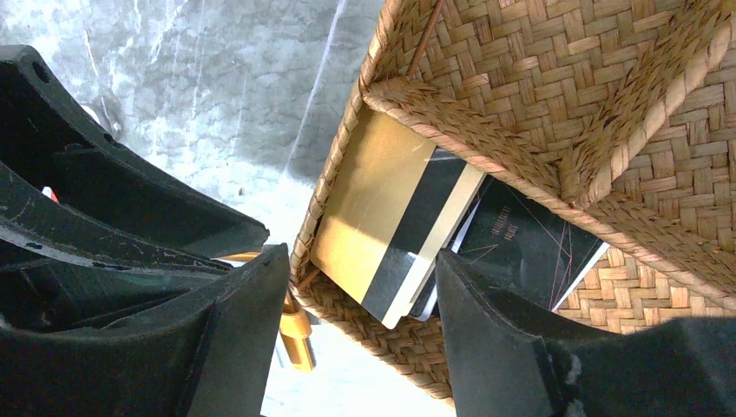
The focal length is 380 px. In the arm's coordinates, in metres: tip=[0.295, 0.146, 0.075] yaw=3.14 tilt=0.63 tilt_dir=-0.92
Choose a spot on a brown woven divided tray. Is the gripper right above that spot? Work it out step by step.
Brown woven divided tray: pixel (571, 91)
Spot straight below the gripper: (373, 240)
Error right in the image ≈ 0.067 m
Error up in the image ≈ 0.059 m
Image right, in the arm's axes = (cos(yaw), sin(yaw)) = (cos(3.14), sin(3.14)) = (-1.000, 0.002)
Image up, in the arm's axes = (-sin(yaw), cos(yaw)) = (-0.002, -1.000)
Move = error right × image right + error up × image up = 0.067 × (-1.000, 0.002) + 0.059 × (-0.002, -1.000) = (-0.067, -0.059) m
New position = tip + move = (0.295, 0.146) + (-0.067, -0.059) = (0.228, 0.087) m
Length of the move = √((-0.067)² + (-0.059)²) = 0.089 m
Lined up (within 0.02 m)? 0.089 ≥ 0.02, so no
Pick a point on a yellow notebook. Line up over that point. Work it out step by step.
Yellow notebook: pixel (404, 188)
Spot straight below the gripper: (373, 240)
Error right in the image ≈ 0.012 m
Error up in the image ≈ 0.024 m
Image right, in the arm's axes = (cos(yaw), sin(yaw)) = (cos(3.14), sin(3.14)) = (-1.000, 0.002)
Image up, in the arm's axes = (-sin(yaw), cos(yaw)) = (-0.002, -1.000)
Move = error right × image right + error up × image up = 0.012 × (-1.000, 0.002) + 0.024 × (-0.002, -1.000) = (-0.012, -0.024) m
New position = tip + move = (0.295, 0.146) + (-0.012, -0.024) = (0.283, 0.122) m
Length of the move = √((-0.012)² + (-0.024)²) = 0.027 m
Lined up to begin with (within 0.02 m)? 0.027 ≥ 0.02, so no
